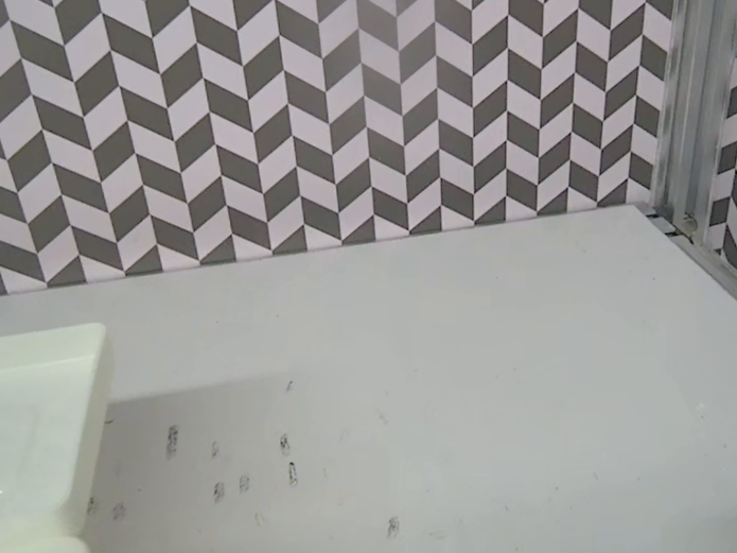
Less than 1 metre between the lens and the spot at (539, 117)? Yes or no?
yes

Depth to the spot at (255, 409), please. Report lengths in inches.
The depth is 14.5 inches.

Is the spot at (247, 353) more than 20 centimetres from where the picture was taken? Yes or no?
yes

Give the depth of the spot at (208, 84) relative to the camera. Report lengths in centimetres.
47.4 centimetres from the camera.

